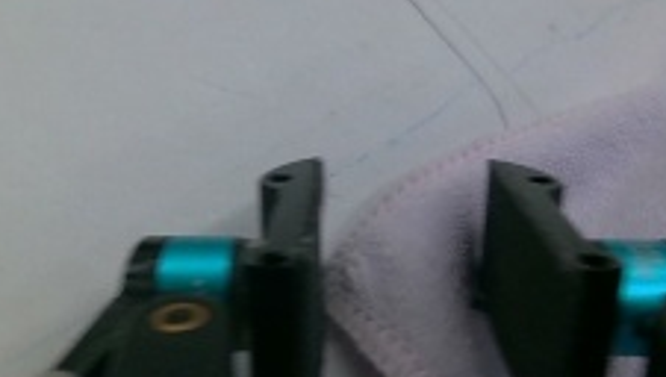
What's the range from the camera to the spot at (222, 269)?
(A) 13.6 cm
(B) 7.8 cm
Answer: B
Nearer to camera: the spot at (396, 192), or the spot at (514, 7)?
(A) the spot at (514, 7)
(B) the spot at (396, 192)
Answer: B
distance from the spot at (514, 7) to the spot at (587, 86)?
(A) 5.8 cm
(B) 0.6 cm
(C) 1.3 cm
(D) 2.8 cm
Answer: D
Let me know the depth of the spot at (587, 86).
(A) 8.1 cm
(B) 12.5 cm
Answer: B
Tell me how far into the scene the spot at (151, 248) sits, measured from the camera.
(A) 8.0 cm
(B) 12.8 cm
(C) 5.1 cm
(D) 20.3 cm
Answer: A
What's the straight distance from the spot at (151, 248) over to the spot at (222, 269)?
Answer: 1.0 cm
